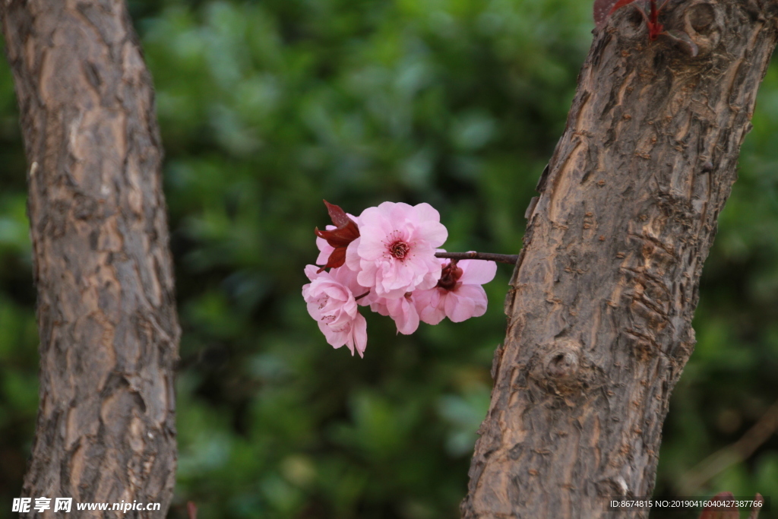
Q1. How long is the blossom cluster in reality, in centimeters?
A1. 7.2

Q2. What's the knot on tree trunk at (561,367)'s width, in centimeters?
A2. 2.0

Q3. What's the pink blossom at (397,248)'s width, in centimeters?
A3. 3.8

